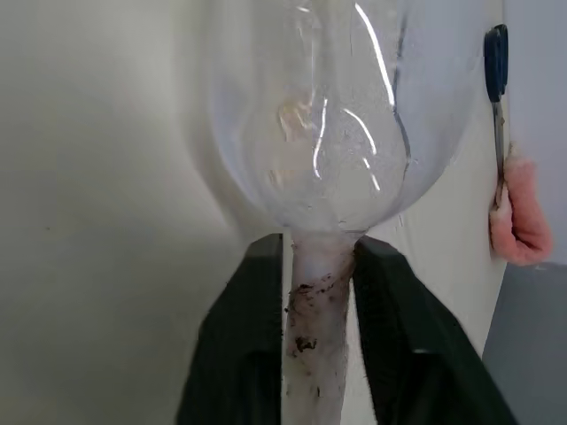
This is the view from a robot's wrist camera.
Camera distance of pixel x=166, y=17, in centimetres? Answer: 10
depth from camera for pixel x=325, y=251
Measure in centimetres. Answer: 9
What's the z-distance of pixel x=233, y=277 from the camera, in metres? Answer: 0.07
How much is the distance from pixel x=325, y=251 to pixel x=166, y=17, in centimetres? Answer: 8
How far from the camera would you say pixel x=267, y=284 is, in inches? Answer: 3
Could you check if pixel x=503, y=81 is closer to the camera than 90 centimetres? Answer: Yes
